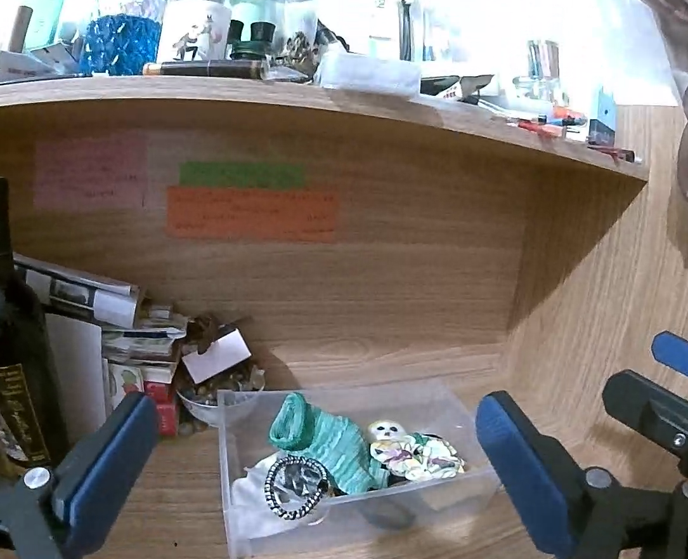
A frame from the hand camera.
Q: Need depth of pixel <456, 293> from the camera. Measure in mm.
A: The depth is 569 mm.
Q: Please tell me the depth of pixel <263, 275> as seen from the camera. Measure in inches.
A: I'd say 18.6 in.
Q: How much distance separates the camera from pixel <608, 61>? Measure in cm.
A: The depth is 41.3 cm.
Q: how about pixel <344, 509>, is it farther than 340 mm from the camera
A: no
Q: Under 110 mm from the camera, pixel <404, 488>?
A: no
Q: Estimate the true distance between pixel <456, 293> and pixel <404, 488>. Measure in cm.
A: The distance is about 34.9 cm.
